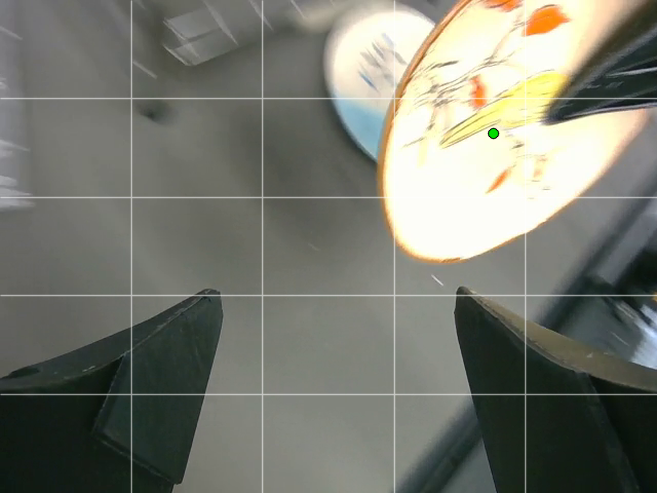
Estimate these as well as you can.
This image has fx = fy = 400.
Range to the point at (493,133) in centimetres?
23.6

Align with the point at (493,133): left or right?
right

